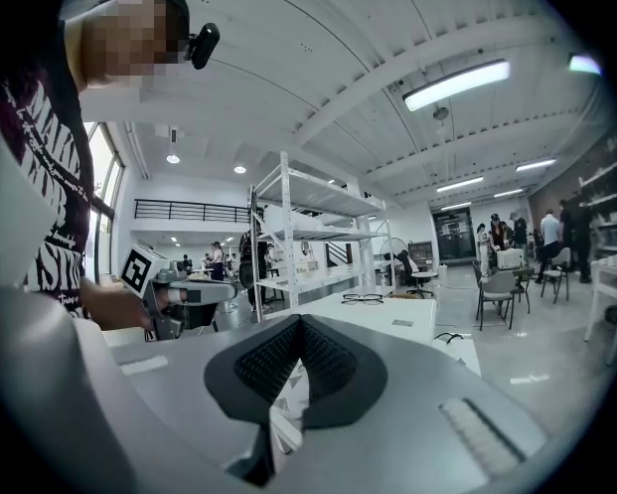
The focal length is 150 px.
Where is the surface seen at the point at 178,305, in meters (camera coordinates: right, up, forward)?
(-0.212, -0.098, 0.191)

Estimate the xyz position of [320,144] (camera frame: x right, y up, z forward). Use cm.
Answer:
(19.3, 160.0, 206.6)

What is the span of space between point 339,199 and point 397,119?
4.842 feet

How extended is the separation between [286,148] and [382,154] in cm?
179.0

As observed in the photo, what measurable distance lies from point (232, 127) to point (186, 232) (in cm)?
588.5

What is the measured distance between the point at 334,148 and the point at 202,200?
235.79 inches

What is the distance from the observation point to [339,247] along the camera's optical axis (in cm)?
576.9

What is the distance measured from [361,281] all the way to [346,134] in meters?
2.441

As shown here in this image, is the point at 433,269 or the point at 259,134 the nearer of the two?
the point at 259,134

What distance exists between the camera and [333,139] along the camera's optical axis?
1966 mm

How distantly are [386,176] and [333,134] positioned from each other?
165.3 centimetres

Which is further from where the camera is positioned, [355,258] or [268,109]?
[355,258]

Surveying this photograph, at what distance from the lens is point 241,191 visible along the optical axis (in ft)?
21.851

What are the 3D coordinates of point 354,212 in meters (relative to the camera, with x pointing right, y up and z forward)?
(0.735, 0.556, 2.320)

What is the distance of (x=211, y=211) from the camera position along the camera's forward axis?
578.7cm

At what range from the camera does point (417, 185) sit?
3604mm

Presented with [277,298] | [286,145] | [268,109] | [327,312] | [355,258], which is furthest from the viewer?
[355,258]

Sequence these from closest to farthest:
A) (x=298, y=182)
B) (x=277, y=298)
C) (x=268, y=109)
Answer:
(x=298, y=182) → (x=268, y=109) → (x=277, y=298)

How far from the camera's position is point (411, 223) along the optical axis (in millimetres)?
4732

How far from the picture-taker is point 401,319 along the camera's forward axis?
32.8 centimetres

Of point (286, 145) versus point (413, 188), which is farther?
point (413, 188)

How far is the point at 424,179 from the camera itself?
3219 millimetres

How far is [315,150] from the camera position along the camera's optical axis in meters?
2.031
